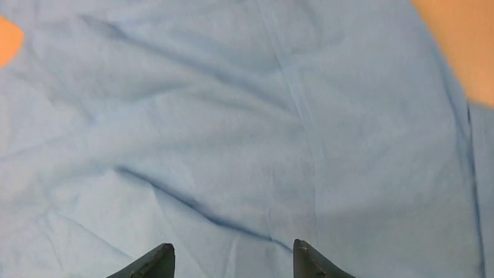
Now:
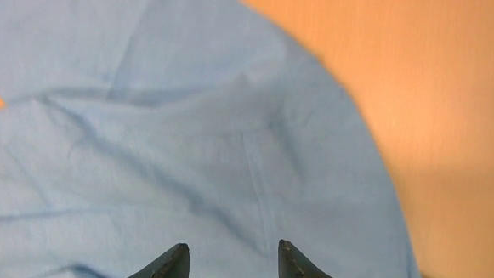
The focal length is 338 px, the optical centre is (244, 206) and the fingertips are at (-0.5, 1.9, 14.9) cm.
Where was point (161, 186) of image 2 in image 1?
[187, 65]
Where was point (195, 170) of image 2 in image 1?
[217, 42]
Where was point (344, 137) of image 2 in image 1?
out of view
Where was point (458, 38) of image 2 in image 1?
out of view
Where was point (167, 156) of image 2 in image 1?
[190, 33]
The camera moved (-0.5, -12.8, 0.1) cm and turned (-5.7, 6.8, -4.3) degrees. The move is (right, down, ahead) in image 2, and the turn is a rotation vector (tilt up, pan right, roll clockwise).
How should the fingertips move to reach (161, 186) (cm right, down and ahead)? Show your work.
In image 1: (187, 65)
Lens distortion: small
Without the rotation = (187, 65) rotated by (5.7, -6.8, 4.3) degrees = (154, 13)
Disparity in y = 13 - 186 = -173 px
Pixels from centre = 13 - 206 = -193 px
Depth = (focal length * move down - pixels from centre * move ahead) / disparity = (338 * (-12.8) - (-193) * 0.1) / (-173) = (-4326.4 - (-19.3)) / (-173) = -4307.1 / (-173) = 24.9 cm
Right of the camera = (x - centre x) * depth / focal length = (161 - 244) * 24.9 / 338 = -6.1 cm
Down from the camera = (y - centre y) * depth / focal length = (186 - 206) * 24.9 / 338 = -1.5 cm
From the fingertips = (right, down, depth) - fingertips = (-6.1, -1.5, 24.9) - (-0.5, 1.9, 14.9) = (-5.6, -3.4, 10.0) cm
Between the fingers? no
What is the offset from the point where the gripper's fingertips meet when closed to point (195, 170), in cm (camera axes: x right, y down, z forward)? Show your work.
In image 1: (217, 42)
Lens distortion: small
Without the rotation = (217, 42) rotated by (5.7, -6.8, 4.3) degrees = (188, -8)
Disparity in y = -8 - 170 = -178 px
Pixels from centre = -8 - 206 = -214 px
Depth = (focal length * move down - pixels from centre * move ahead) / disparity = (338 * (-12.8) - (-214) * 0.1) / (-178) = (-4326.4 - (-21.4)) / (-178) = -4305 / (-178) = 24.2 cm
Right of the camera = (x - centre x) * depth / focal length = (195 - 244) * 24.2 / 338 = -3.5 cm
Down from the camera = (y - centre y) * depth / focal length = (170 - 206) * 24.2 / 338 = -2.6 cm
From the fingertips = (right, down, depth) - fingertips = (-3.5, -2.6, 24.2) - (-0.5, 1.9, 14.9) = (-3.0, -4.5, 9.3) cm
Between the fingers? no
